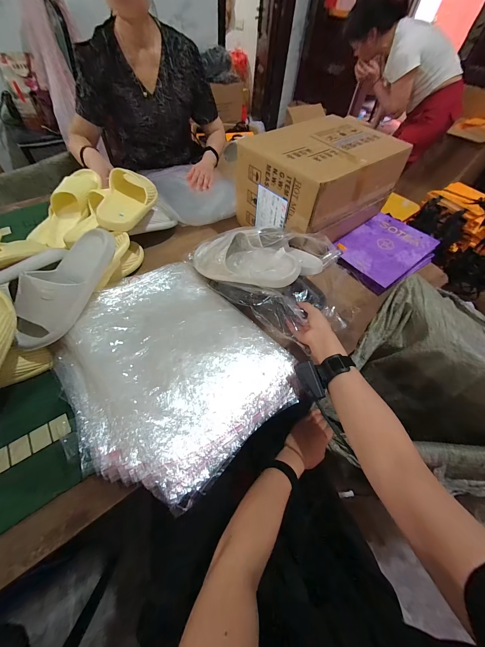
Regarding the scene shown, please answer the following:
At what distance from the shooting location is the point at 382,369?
61.0 centimetres

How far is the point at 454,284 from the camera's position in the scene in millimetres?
1003

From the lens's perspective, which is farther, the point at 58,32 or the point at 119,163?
the point at 58,32

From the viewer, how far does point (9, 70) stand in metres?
1.384

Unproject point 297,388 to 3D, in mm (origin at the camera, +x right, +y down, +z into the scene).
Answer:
(107, 125, 459)

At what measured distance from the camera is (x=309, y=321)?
0.502m

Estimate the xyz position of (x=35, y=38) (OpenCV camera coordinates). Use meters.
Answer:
(-1.144, -1.575, 1.315)

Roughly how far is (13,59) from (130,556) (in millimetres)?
2671

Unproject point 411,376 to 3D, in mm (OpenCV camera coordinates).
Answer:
(404, 127, 567)

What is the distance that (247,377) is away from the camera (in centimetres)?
45.1

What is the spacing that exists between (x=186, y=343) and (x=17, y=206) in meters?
0.788

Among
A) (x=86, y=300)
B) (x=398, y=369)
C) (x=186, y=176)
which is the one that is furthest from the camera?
(x=186, y=176)

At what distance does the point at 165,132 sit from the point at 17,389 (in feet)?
3.174

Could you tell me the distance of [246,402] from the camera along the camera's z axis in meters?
0.425

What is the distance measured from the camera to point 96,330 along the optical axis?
1.481ft

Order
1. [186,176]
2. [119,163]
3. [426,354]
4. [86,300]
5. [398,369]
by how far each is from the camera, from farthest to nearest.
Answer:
1. [119,163]
2. [186,176]
3. [398,369]
4. [426,354]
5. [86,300]

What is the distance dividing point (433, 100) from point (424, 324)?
1411 millimetres

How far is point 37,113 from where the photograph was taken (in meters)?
1.499

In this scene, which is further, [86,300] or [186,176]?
[186,176]

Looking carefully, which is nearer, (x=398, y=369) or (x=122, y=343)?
(x=122, y=343)

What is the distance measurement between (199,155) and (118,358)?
3.312 ft

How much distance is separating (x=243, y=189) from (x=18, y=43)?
2.059 m

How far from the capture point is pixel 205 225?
2.480 feet
